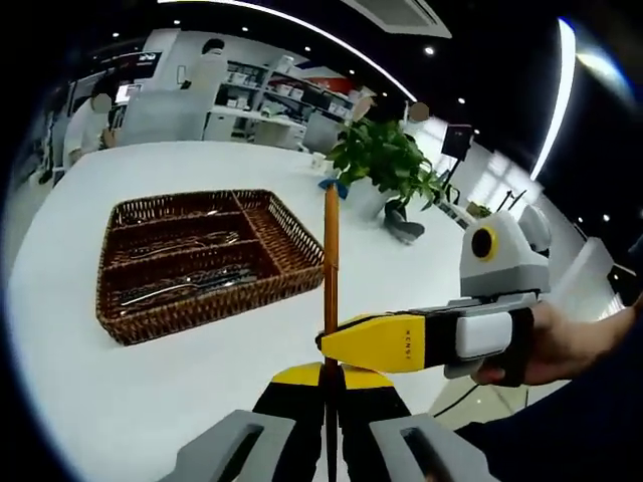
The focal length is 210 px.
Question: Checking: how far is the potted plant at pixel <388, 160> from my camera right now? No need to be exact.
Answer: 52 cm

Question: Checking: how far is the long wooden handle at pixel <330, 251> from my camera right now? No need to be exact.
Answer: 12 cm

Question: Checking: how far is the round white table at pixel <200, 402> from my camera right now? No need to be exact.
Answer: 15 cm

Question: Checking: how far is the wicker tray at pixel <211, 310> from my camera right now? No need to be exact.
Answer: 22 cm

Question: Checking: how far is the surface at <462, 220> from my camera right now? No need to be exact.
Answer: 258 cm

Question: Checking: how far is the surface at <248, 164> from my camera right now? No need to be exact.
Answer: 67 cm

